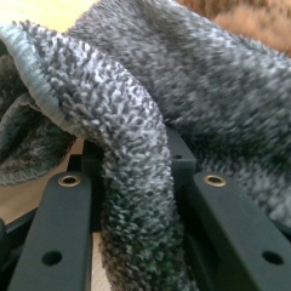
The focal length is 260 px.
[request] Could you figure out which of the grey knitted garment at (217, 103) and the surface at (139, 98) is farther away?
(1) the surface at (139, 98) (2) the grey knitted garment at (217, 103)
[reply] 2
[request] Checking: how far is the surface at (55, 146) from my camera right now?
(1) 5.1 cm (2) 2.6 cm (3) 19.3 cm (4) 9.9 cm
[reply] 4
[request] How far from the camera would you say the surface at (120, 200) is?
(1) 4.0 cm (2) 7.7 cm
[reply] 2
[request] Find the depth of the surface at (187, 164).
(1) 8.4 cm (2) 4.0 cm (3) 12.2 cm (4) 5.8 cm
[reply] 1
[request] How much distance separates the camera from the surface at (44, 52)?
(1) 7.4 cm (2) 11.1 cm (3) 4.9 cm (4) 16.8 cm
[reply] 1
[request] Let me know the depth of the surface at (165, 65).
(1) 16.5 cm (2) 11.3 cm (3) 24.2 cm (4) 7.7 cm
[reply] 2
